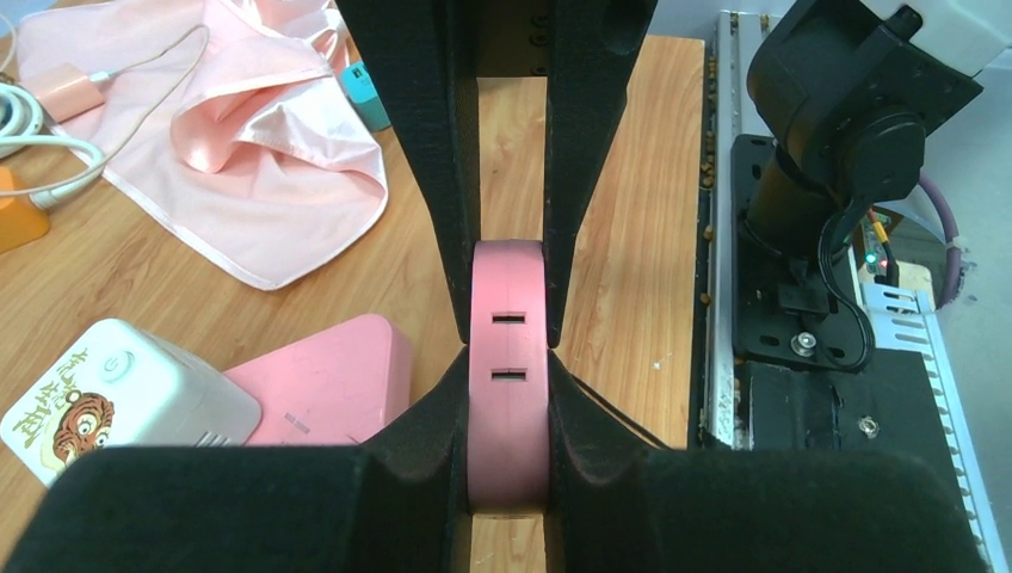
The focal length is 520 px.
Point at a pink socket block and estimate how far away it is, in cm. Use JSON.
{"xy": [328, 384], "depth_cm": 24.3}
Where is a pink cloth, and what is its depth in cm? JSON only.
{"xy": [247, 166], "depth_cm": 38.9}
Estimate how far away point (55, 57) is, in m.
0.47
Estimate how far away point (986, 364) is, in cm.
28.8
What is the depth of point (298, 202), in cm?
37.0
